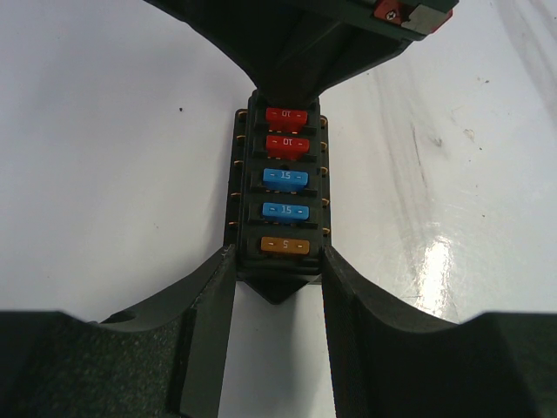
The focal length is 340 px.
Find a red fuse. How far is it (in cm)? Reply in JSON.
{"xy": [289, 148], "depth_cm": 15.1}
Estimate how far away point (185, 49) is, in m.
0.210
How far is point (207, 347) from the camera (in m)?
0.090
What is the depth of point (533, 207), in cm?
19.5
